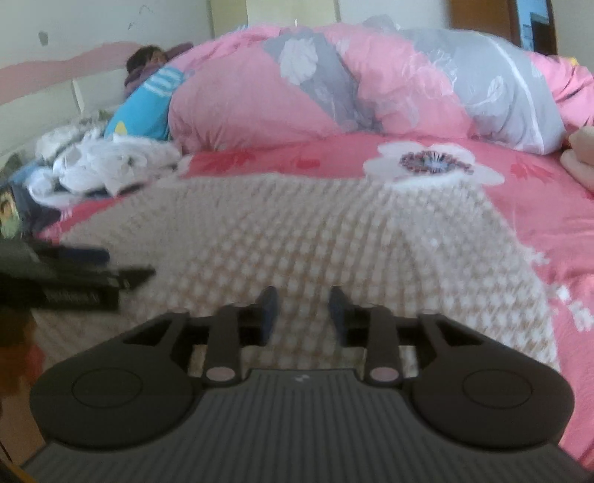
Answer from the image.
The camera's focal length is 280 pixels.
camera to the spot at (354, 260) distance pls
Around 18 cm.
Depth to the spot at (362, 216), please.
Somewhere near 22 cm.
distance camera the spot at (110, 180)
Its depth is about 46 cm.
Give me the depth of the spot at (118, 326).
Approximately 16 cm.
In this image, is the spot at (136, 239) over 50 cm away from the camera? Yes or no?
no
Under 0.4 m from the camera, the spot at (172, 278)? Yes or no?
yes
